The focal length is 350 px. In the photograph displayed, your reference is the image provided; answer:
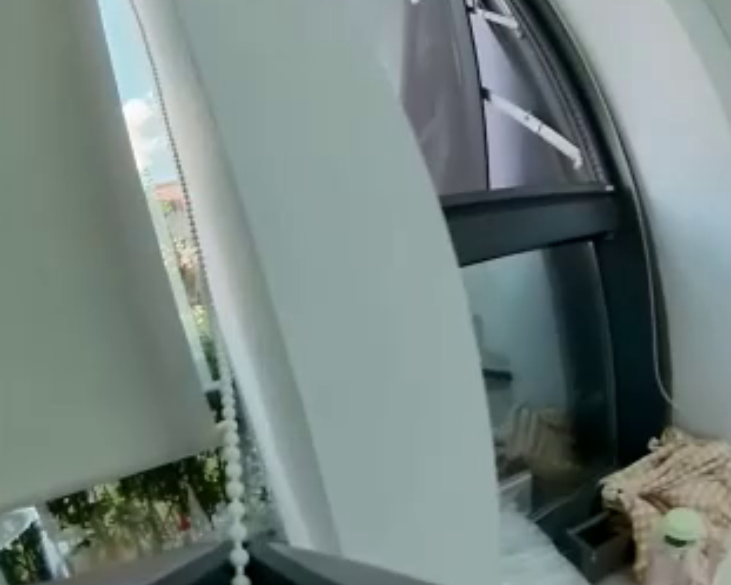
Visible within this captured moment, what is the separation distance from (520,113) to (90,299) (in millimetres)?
1050

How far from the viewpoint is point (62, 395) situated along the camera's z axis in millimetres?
207

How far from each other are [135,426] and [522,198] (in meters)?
0.668

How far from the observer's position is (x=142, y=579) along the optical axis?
54 millimetres

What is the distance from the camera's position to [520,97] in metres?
0.923

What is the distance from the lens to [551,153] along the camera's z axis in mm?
883

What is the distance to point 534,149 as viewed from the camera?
0.925 metres

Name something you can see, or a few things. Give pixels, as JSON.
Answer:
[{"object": "bead chain", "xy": [231, 482]}]

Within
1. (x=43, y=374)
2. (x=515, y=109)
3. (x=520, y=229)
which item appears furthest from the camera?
(x=515, y=109)

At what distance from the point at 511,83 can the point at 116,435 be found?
1.137 meters

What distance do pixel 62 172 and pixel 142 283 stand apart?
0.126 meters

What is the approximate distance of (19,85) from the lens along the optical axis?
22.2cm

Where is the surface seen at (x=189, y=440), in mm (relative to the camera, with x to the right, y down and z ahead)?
(-141, 120, 248)

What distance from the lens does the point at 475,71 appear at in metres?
0.979

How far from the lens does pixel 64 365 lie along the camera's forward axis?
211mm

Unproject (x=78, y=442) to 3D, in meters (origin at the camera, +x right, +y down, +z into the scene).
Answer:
(-0.229, 0.117, 0.207)

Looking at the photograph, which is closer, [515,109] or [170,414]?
[170,414]

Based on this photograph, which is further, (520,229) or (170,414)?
(520,229)
